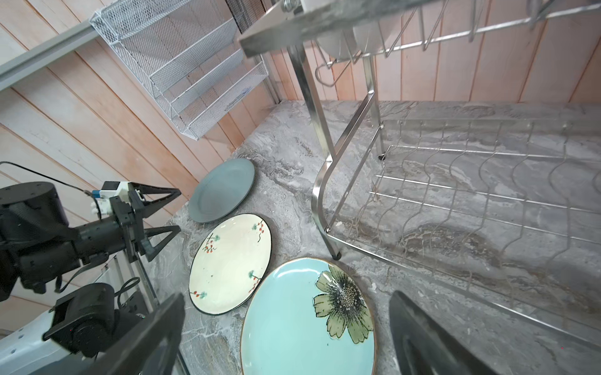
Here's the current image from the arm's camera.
Lining my fingers up with the pale blue plate seen at 293,324 takes a sideways move of 0.6 cm to the right.
In the tool frame, the up-or-down offset from the tool line to the pale blue plate seen at 293,324 is 23.7 cm down.
Depth-wise, along the approach, the pale blue plate seen at 293,324 lies in front of the fingers by 13.8 cm.
